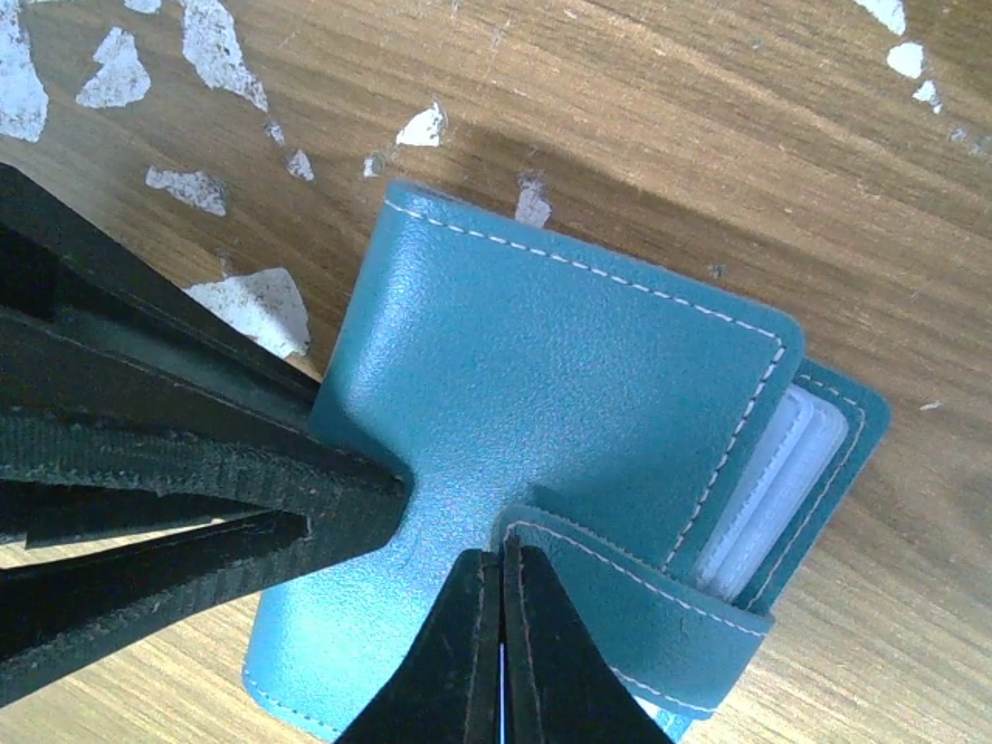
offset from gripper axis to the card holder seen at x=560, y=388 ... right: 0.3 inches, up: 1.2 inches
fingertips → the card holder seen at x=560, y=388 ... 1.3 inches
